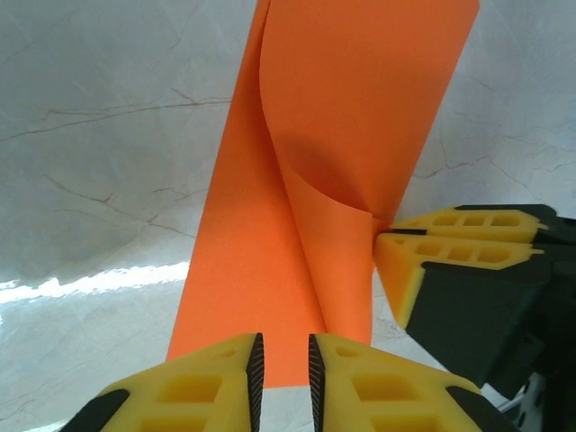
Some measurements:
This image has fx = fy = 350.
Looking at the point at 536,71 and the point at 257,255, the camera sits closer to the point at 257,255.
Comparing the point at 328,35 and the point at 34,281, the more distant object is the point at 328,35.
Going straight from the point at 328,35 to the point at 257,255 covers 0.084 m.
Relative to the camera, the point at 398,283 sits at a depth of 0.147 m.
